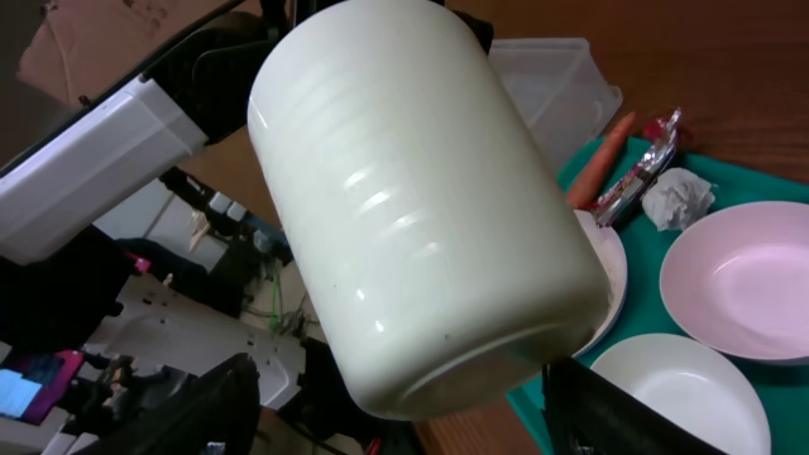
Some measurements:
If the camera pans steadily, which direction, right or left, keeps the carrot in view the longest?
Answer: right
If one sentence says the bowl seen at (735, 271) is not left of centre and another says the bowl seen at (735, 271) is not right of centre, which sentence is correct, the second or the first?
Answer: the first
Which vertical line of a 3x3 composition grid lies closer to the bowl seen at (735, 271): right or left?
Answer: right
To line up the gripper with the carrot, which way, left or right, should the carrot be moved in the camera's view?
Answer: left
